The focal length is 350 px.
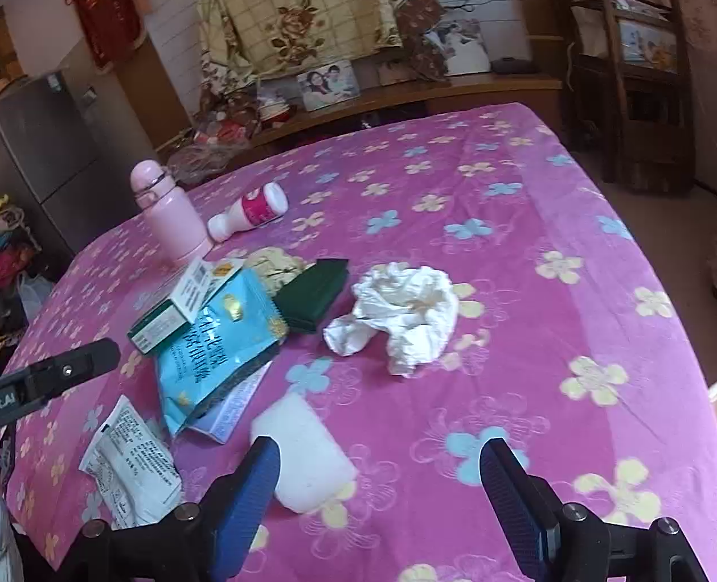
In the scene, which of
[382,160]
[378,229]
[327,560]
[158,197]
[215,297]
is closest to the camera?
[327,560]

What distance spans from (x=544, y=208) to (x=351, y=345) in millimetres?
235

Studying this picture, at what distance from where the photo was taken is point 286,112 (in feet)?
4.725

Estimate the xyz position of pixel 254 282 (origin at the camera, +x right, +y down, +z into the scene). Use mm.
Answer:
(-80, -8, 261)

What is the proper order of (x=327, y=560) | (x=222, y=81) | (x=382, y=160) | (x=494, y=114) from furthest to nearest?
(x=222, y=81) > (x=494, y=114) > (x=382, y=160) > (x=327, y=560)

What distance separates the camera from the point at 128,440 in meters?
0.218

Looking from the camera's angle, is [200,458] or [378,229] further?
[378,229]

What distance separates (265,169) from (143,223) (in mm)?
423

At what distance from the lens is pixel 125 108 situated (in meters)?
1.578

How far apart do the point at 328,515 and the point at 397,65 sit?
1.699 meters

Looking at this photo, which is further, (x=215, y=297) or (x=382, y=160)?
(x=382, y=160)

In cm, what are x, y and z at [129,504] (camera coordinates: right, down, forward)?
(-17.4, 14.7, 18.1)

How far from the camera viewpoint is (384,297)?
9.40 inches

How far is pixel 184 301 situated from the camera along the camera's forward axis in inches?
9.08

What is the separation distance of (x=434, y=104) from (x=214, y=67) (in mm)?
986

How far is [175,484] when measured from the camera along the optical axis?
19.1 cm

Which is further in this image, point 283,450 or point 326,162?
point 326,162

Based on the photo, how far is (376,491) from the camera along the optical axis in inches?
6.40

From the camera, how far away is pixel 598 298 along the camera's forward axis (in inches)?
8.23

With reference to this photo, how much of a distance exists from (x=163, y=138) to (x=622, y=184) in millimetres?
2320

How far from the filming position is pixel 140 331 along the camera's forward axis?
0.706 ft

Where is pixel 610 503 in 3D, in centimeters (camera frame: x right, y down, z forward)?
(12.3, 9.8, 11.3)

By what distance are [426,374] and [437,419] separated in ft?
0.108
